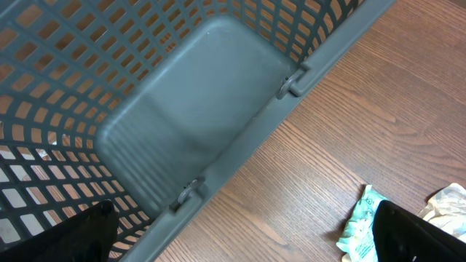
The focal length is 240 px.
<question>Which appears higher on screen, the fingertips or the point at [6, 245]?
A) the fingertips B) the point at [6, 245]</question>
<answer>A</answer>
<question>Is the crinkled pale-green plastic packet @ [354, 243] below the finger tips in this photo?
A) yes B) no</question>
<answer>A</answer>
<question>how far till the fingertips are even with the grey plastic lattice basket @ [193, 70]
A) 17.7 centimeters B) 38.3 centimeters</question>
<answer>B</answer>
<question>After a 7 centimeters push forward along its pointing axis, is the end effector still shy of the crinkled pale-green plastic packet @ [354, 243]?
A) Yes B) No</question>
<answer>A</answer>
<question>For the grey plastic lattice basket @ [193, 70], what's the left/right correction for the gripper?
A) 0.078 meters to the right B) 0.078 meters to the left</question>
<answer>B</answer>
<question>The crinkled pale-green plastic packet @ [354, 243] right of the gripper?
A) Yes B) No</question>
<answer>A</answer>
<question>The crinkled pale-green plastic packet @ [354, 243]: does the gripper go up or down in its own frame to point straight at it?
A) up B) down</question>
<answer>B</answer>
